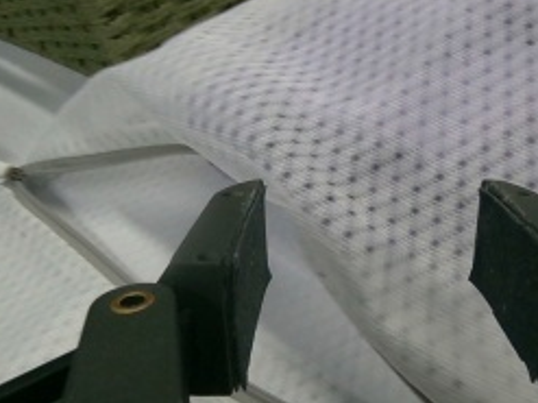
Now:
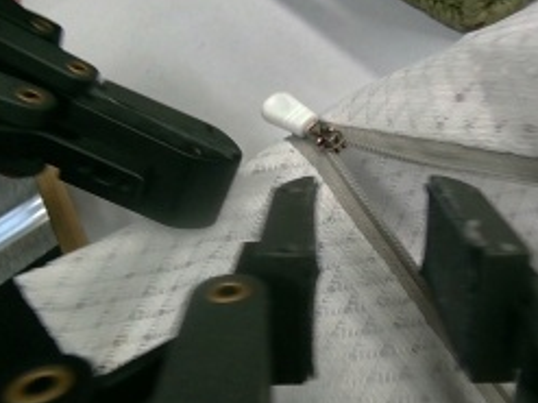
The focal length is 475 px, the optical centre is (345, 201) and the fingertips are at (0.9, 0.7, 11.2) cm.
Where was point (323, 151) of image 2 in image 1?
[12, 183]
